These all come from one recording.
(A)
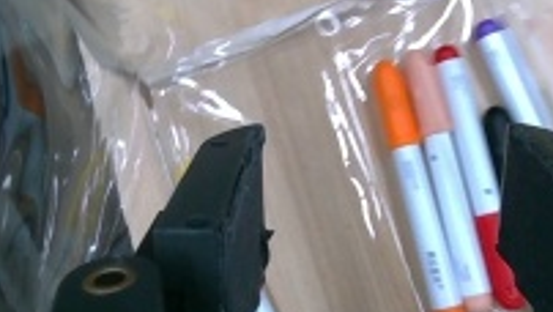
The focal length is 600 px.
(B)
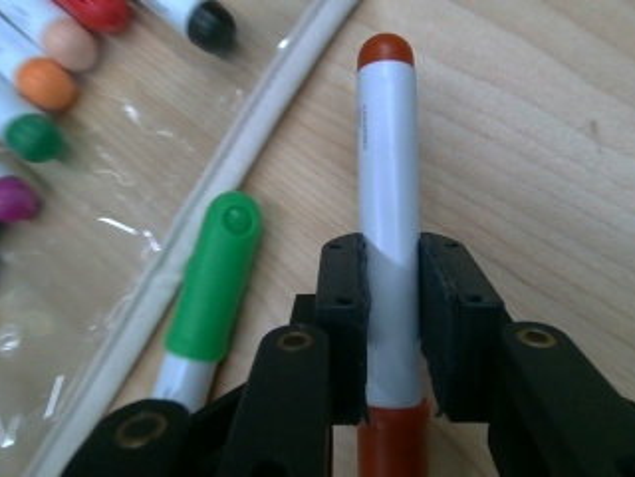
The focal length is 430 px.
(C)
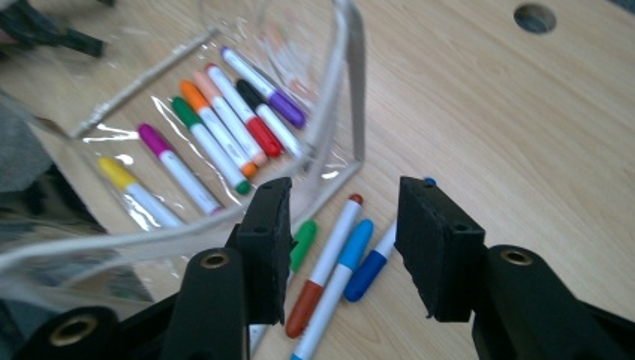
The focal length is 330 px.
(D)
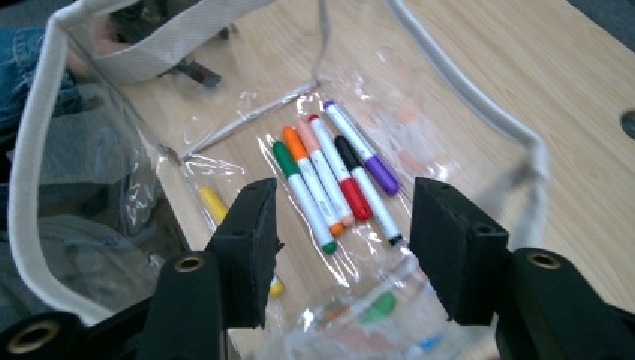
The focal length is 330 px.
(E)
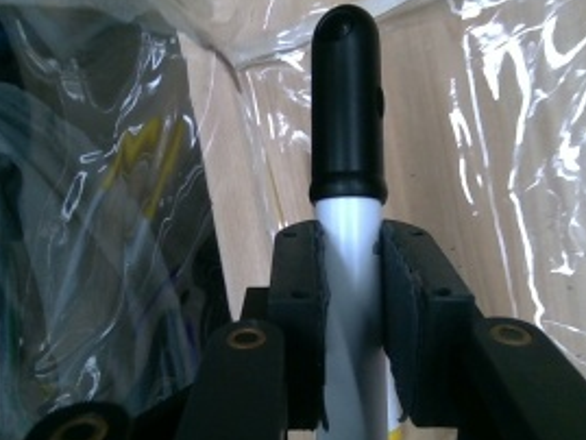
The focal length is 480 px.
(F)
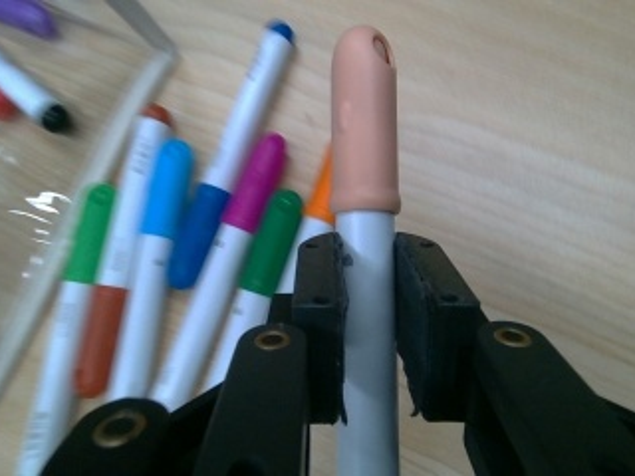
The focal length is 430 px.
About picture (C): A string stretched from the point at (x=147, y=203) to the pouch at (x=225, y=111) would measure 11.6 cm.
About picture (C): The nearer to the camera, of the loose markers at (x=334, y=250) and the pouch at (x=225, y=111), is the loose markers.
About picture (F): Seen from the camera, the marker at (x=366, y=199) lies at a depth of 10.3 cm.
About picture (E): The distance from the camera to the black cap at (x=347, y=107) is 11.2 cm.
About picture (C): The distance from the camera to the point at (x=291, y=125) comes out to 34.0 cm.
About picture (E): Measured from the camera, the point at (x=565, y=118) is 19.6 cm away.
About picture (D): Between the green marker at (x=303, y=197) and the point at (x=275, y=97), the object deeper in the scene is the point at (x=275, y=97).
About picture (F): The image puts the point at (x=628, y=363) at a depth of 16.8 cm.
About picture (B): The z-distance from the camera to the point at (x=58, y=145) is 14.7 cm.
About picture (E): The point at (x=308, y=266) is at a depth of 8.6 cm.
